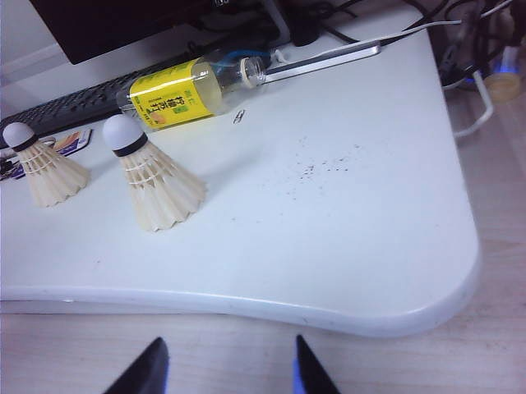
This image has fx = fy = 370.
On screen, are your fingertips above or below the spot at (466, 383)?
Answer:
above
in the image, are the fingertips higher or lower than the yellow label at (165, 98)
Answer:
lower
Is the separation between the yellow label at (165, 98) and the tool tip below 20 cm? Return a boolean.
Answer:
false
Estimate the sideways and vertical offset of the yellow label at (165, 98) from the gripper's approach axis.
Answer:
left: 11.2 cm, then down: 4.3 cm
